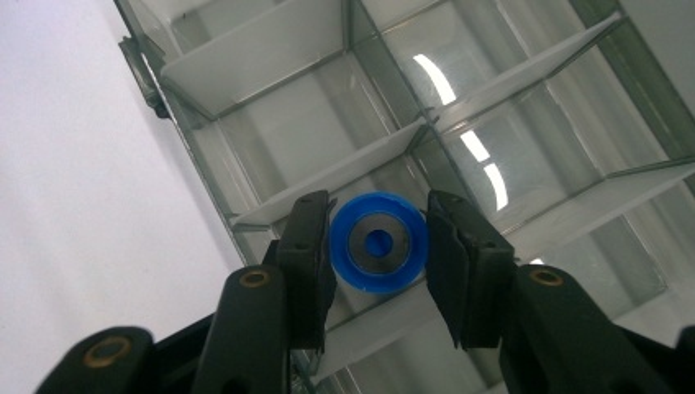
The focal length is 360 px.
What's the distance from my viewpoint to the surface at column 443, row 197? Approximately 9.0 cm.
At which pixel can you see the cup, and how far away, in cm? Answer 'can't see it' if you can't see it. can't see it
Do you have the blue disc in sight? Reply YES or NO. YES.
